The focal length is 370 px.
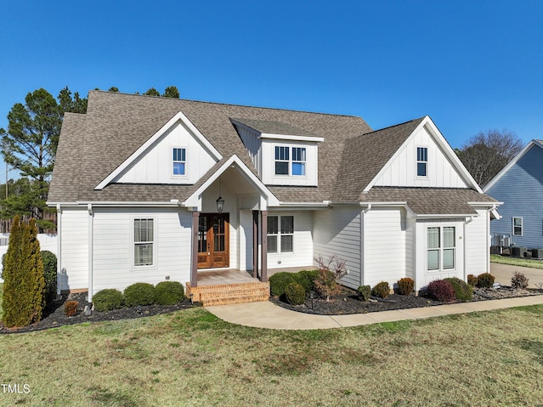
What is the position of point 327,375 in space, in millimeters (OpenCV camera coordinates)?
(1096, 3353, 7150)

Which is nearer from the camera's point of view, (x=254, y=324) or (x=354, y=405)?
(x=354, y=405)

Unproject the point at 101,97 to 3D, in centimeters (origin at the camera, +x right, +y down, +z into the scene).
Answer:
(-840, -525, 1808)

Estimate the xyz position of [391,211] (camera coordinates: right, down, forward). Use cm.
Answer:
(461, 33, 1407)

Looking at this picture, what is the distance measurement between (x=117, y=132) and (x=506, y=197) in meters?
28.0

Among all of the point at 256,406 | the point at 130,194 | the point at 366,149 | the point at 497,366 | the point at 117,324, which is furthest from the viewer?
the point at 366,149

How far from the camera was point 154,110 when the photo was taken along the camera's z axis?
18.2 metres

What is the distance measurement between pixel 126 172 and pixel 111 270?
11.7 ft

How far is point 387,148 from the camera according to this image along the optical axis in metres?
15.2

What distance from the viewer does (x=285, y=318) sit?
1091 cm

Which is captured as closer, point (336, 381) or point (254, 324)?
point (336, 381)

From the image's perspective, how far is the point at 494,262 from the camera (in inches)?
895

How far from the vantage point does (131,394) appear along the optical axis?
6.36m

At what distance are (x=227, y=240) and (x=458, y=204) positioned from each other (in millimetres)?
9692

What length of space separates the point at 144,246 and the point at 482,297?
41.3ft

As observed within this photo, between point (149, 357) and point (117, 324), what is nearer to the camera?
point (149, 357)

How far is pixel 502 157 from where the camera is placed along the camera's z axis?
54161 mm

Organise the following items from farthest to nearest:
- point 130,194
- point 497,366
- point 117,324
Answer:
point 130,194
point 117,324
point 497,366

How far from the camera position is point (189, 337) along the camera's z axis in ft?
30.1

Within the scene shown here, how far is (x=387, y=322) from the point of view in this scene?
416 inches

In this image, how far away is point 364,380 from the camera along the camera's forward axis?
6932 mm

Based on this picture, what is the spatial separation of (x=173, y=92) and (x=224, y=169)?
76.3 ft

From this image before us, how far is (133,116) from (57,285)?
26.5 ft
